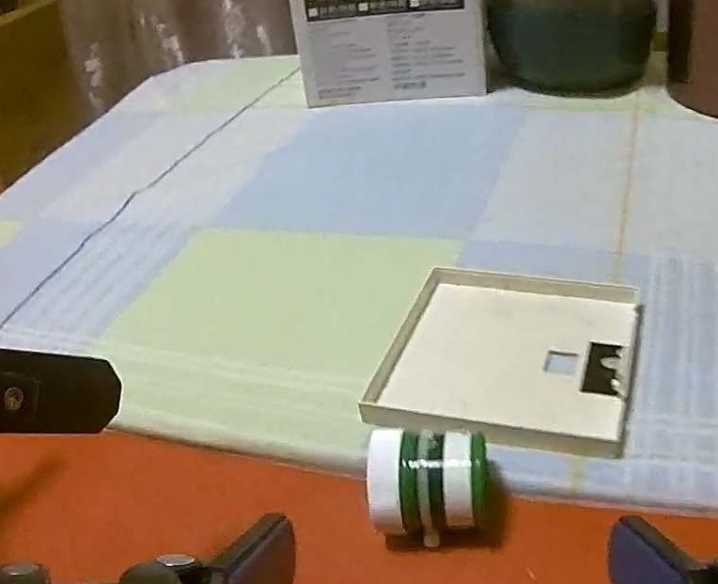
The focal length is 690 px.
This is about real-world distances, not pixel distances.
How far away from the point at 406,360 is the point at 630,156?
8.01 inches

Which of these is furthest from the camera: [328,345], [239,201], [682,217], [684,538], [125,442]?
[239,201]

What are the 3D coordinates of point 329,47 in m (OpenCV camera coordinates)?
(-0.024, -0.171, 0.473)

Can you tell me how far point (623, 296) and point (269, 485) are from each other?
155mm

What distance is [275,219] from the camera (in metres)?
0.369

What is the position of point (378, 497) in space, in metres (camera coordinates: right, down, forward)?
(0.005, 0.056, 0.187)

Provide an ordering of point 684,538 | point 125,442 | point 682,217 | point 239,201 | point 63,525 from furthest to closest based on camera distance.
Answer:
1. point 239,201
2. point 682,217
3. point 125,442
4. point 63,525
5. point 684,538

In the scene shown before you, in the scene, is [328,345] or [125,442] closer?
[125,442]

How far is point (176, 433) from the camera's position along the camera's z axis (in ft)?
0.819

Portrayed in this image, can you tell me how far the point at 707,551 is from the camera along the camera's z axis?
174mm

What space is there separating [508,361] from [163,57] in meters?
1.542

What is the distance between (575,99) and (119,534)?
15.38 inches

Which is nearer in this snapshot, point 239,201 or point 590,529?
point 590,529

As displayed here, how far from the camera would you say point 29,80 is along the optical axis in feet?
3.372

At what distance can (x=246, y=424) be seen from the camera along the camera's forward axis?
0.810 feet

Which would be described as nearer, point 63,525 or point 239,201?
point 63,525

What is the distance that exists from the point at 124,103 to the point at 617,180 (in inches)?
17.13

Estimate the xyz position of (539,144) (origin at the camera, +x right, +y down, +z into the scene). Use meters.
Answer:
(0.104, -0.088, 0.399)

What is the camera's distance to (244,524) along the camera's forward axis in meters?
0.212

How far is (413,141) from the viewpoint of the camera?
42.6 cm

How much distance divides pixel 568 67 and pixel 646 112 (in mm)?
61

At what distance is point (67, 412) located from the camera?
0.493 feet

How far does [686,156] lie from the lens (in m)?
0.369
